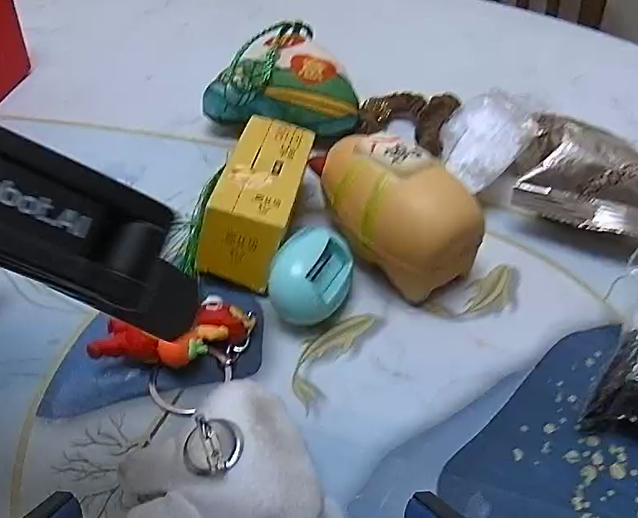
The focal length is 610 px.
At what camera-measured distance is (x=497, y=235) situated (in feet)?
0.90

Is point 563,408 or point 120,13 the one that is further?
point 120,13

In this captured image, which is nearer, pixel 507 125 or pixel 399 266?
pixel 399 266

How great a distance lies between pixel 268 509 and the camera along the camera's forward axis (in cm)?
13.8

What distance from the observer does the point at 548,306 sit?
0.807 feet

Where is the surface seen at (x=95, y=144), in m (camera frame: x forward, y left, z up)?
(0.327, 0.121, 0.067)

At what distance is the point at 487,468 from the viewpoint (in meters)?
0.19

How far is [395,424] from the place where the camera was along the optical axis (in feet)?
0.67

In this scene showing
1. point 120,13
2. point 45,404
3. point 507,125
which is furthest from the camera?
point 120,13

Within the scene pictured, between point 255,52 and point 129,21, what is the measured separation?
8.10 inches

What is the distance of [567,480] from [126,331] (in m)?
0.16

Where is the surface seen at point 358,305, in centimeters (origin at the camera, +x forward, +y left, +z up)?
(24.2, -1.5, -1.8)

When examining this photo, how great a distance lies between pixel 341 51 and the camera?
41.2 centimetres

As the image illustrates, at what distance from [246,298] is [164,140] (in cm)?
13.0

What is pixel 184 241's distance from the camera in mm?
266

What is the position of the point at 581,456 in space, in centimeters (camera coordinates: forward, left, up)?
(19.5, -9.3, -6.5)

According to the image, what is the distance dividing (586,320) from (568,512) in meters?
0.09

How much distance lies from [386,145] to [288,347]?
0.09 m

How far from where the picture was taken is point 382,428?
7.98 inches

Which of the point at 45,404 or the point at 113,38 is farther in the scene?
the point at 113,38

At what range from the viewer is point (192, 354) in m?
0.21

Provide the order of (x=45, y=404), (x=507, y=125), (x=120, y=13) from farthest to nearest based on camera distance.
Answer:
(x=120, y=13) → (x=507, y=125) → (x=45, y=404)

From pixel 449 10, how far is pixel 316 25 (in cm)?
11.8
